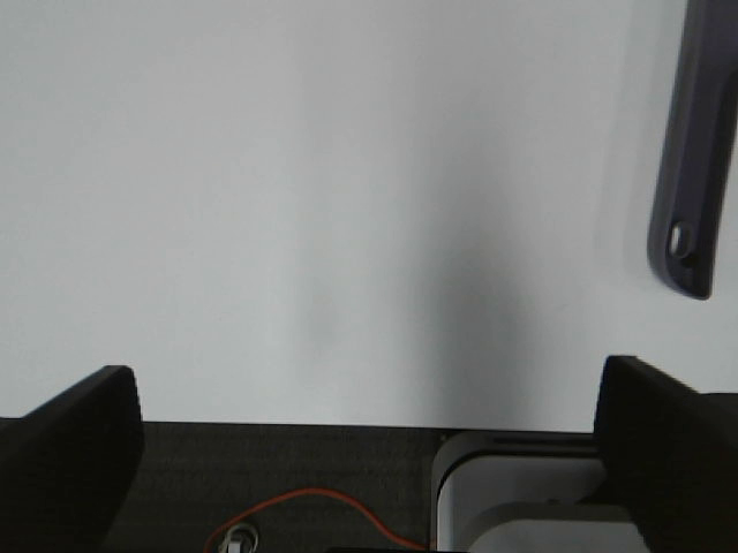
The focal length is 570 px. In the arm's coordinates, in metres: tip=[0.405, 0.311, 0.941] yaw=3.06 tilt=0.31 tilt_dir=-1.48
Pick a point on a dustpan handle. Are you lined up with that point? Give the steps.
Dustpan handle: at (694, 149)
Going straight down, the gripper lands at: (379, 280)
Gap right in the image ≈ 0.182 m
Gap up in the image ≈ 0.082 m
Image right, in the arm's axes = (cos(yaw), sin(yaw)) = (cos(3.06), sin(3.06)) = (-0.997, 0.082)
Image up, in the arm's axes = (-sin(yaw), cos(yaw)) = (-0.082, -0.997)
Move = gap right × image right + gap up × image up = 0.182 × (-0.997, 0.082) + 0.082 × (-0.082, -0.997) = (-0.188, -0.067) m
Goal = tip + move = (0.405, 0.311) + (-0.188, -0.067) = (0.217, 0.244) m
Length of the move = √((-0.188)² + (-0.067)²) = 0.200 m
Lined up (within 0.02 m)? 0.200 ≥ 0.02, so no
